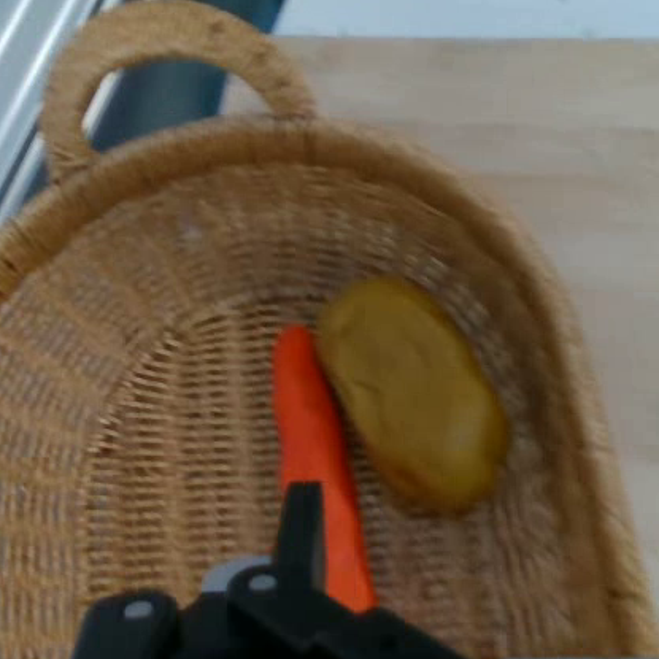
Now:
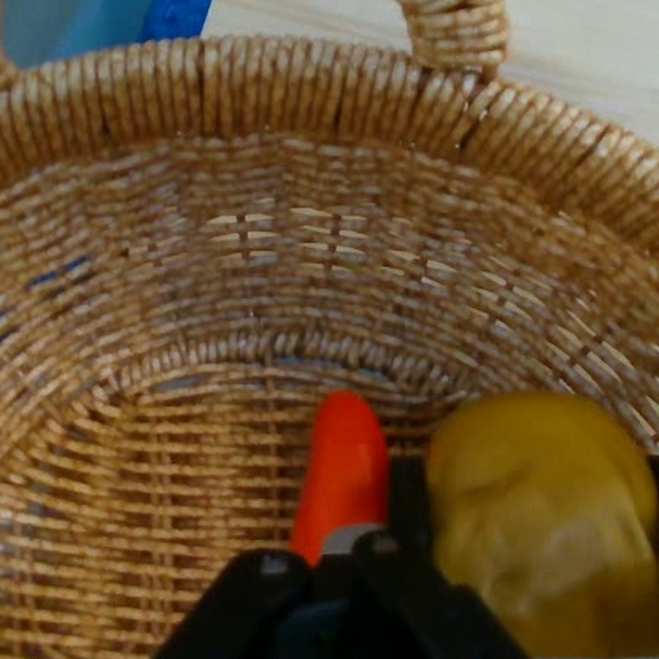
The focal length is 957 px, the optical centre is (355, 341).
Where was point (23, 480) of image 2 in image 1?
[131, 384]
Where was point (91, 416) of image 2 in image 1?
[164, 347]
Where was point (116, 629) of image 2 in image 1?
[184, 455]
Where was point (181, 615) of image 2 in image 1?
[218, 442]
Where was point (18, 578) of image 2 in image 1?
[131, 438]
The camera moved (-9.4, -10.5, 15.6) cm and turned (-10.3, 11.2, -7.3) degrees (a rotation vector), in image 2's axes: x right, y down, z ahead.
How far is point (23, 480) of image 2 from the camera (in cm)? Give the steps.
Match in image 1: (131, 384)
Lens distortion: small
Without the rotation = (131, 384) rotated by (10.3, -11.2, 7.3) degrees = (-75, 164)
Parallax in y = 164 − 480 = -316 px
Pixels from centre = 164 − 341 = -177 px
Depth = (focal length × move down − pixels from centre × move ahead) / parallax = (957 × (-10.5) − (-177) × 15.6) / (-316) = (-10048.5 − (-2761.2)) / (-316) = -7287.3 / (-316) = 23.1 cm
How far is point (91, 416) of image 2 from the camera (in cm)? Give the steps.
Match in image 1: (164, 347)
Lens distortion: small
Without the rotation = (164, 347) rotated by (10.3, -11.2, 7.3) degrees = (-34, 129)
Parallax in y = 129 − 416 = -287 px
Pixels from centre = 129 − 341 = -212 px
Depth = (focal length × move down − pixels from centre × move ahead) / parallax = (957 × (-10.5) − (-212) × 15.6) / (-287) = (-10048.5 − (-3307.2)) / (-287) = -6741.3 / (-287) = 23.5 cm
